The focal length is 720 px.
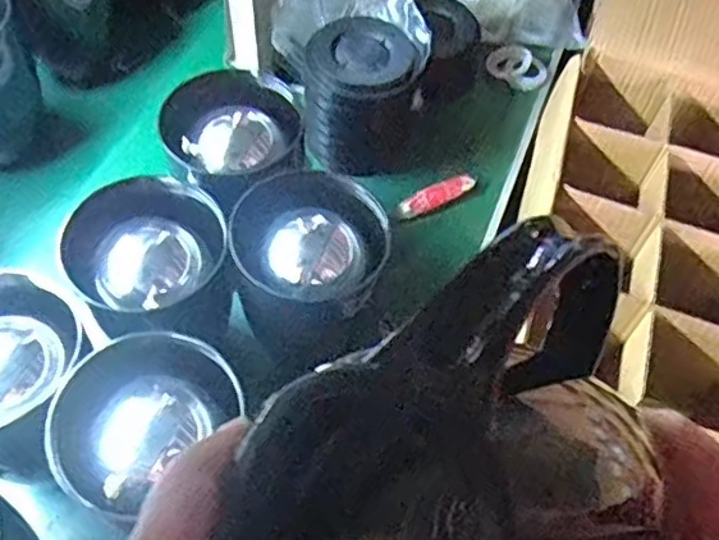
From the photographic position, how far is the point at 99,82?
37.00 inches

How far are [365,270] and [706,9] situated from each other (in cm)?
80.0

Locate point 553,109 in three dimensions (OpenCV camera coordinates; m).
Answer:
(0.233, -0.193, 0.864)

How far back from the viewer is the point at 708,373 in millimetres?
789

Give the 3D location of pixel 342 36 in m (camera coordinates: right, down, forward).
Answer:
(-0.019, -0.254, 0.781)

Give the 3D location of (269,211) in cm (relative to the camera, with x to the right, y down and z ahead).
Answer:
(-7.6, -4.9, 60.9)

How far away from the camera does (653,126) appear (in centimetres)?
94.6

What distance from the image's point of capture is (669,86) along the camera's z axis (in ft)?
2.93

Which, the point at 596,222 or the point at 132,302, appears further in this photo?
the point at 596,222

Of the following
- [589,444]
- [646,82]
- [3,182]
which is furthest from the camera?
[646,82]

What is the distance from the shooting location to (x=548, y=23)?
101.6 centimetres

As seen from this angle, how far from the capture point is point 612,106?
36.05 inches

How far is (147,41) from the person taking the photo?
3.157ft

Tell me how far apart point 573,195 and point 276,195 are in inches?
12.63

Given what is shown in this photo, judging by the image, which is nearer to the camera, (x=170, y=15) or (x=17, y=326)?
(x=17, y=326)

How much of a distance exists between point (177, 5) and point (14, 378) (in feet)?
2.06

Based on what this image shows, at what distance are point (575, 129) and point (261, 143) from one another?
385 millimetres

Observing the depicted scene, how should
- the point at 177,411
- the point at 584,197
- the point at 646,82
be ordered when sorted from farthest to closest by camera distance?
the point at 646,82, the point at 584,197, the point at 177,411

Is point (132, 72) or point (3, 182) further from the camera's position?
point (132, 72)

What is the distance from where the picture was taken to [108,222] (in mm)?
579

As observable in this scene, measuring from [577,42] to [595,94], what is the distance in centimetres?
16.9

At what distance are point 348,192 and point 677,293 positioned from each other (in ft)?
1.33

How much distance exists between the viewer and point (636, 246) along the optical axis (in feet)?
2.51
